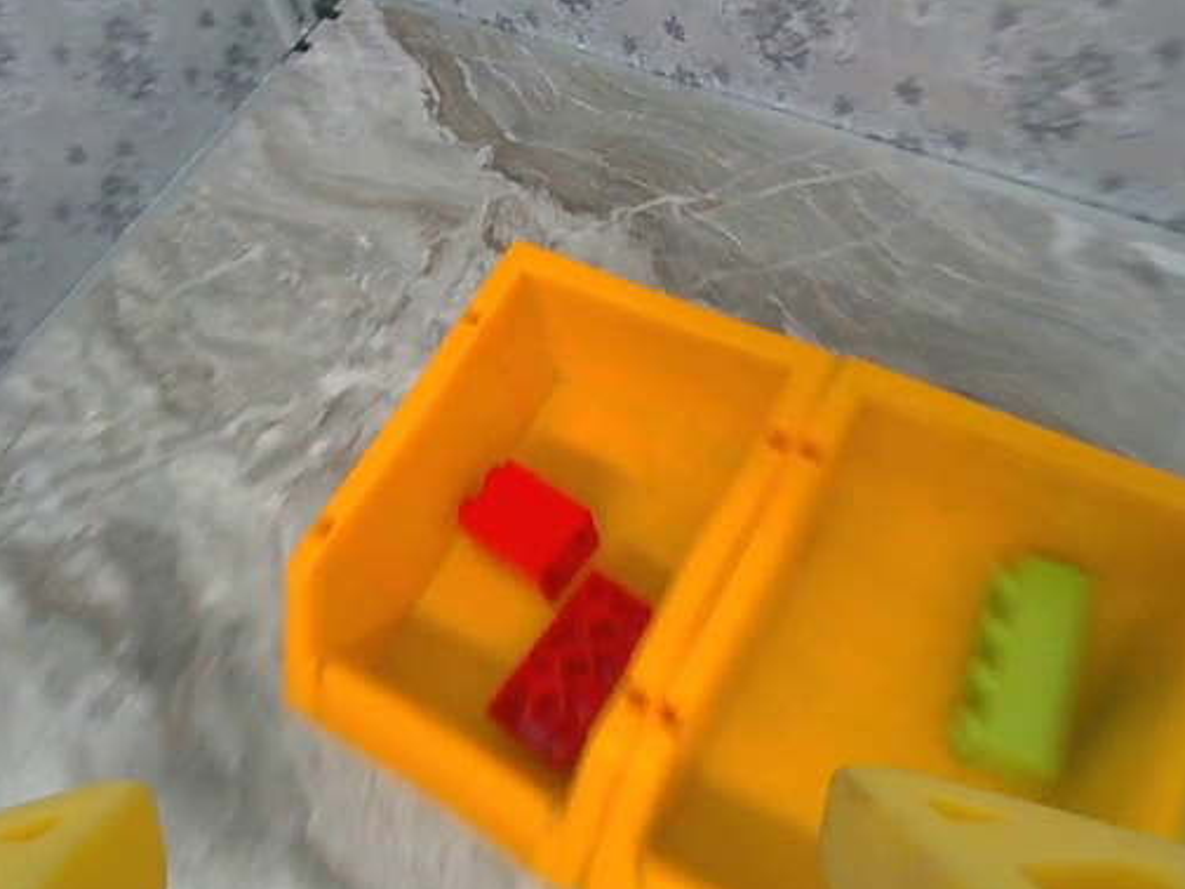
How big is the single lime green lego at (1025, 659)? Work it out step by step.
Physical size: about 6.8 cm
Opposite edges: (1001, 776), (1046, 560)
Size in pixels = sqrt((1046 - 1001)^2 + (776 - 560)^2) = 221 px
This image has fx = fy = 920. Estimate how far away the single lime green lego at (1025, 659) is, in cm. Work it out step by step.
Depth = focal length * physical size / size in pixels = 920 * 6.8 / 221 = 28.3 cm
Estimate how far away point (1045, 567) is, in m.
0.282
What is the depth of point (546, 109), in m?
0.463
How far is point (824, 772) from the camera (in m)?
0.300
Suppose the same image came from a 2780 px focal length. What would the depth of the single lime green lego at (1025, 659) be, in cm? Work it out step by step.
Depth = focal length * physical size / size in pixels = 2780 * 6.8 / 221 = 85.5 cm
